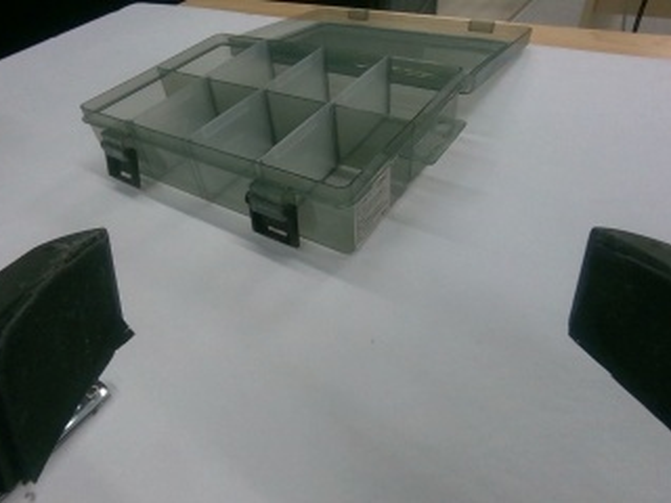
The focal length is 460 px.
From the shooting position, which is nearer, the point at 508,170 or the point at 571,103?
the point at 508,170

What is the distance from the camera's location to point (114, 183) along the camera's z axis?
283 millimetres

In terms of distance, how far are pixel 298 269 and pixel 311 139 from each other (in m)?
0.071

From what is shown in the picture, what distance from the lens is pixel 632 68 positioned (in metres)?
0.329

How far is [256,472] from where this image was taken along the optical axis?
0.150 metres

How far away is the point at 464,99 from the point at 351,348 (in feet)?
0.716

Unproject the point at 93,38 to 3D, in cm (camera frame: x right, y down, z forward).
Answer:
(-27.3, -24.0, 49.7)

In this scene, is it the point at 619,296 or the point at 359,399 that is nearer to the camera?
the point at 619,296

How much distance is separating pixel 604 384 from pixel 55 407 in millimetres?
168

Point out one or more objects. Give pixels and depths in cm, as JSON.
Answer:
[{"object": "box", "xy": [288, 116], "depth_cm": 26.8}]

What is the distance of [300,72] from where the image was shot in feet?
0.949

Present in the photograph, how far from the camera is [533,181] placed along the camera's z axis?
25.0cm

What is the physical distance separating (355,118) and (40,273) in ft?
0.648

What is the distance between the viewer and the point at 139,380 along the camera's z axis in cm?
17.9

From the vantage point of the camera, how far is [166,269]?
0.732 feet

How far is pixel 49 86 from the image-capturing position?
410 mm

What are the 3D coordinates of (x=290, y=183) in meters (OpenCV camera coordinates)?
(-0.020, -0.030, 0.199)

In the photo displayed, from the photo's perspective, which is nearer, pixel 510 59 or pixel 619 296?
pixel 619 296
